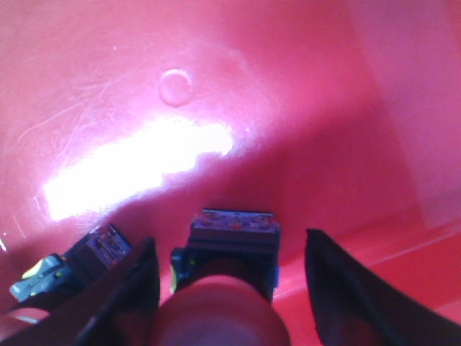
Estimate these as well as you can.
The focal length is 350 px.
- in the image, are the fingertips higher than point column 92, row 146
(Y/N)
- N
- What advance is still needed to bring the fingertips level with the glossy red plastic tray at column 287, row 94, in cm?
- approximately 5.6 centimetres
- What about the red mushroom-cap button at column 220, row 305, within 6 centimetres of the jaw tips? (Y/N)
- Y
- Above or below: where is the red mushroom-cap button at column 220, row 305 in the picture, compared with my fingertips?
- below
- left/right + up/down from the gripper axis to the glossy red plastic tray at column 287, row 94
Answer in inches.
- 0.9 inches right / 1.8 inches up
